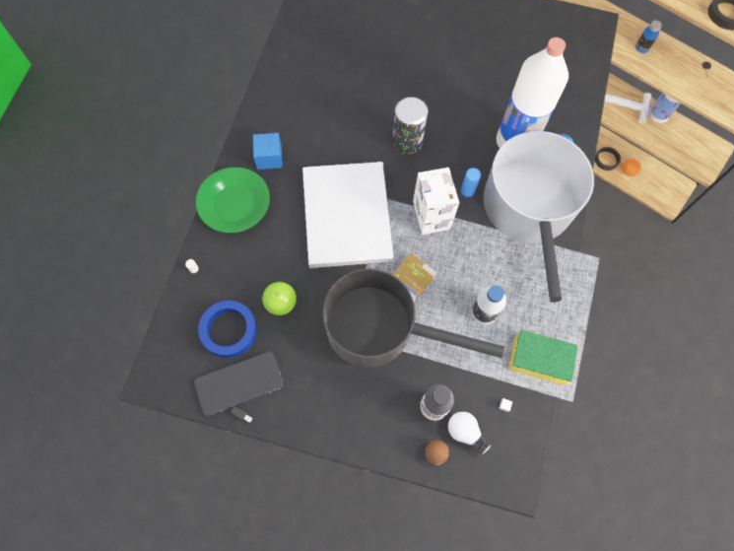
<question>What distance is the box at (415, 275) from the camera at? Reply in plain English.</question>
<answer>About 4.2 feet from the camera.</answer>
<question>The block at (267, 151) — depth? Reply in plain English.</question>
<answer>The camera is 4.4 feet from the block at (267, 151).</answer>
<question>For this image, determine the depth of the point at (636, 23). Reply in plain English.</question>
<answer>6.5 feet, roughly.</answer>
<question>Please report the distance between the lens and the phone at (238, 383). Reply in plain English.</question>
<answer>Around 4.0 feet.</answer>
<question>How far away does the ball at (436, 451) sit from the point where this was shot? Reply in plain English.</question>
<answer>Depth: 3.7 feet.</answer>
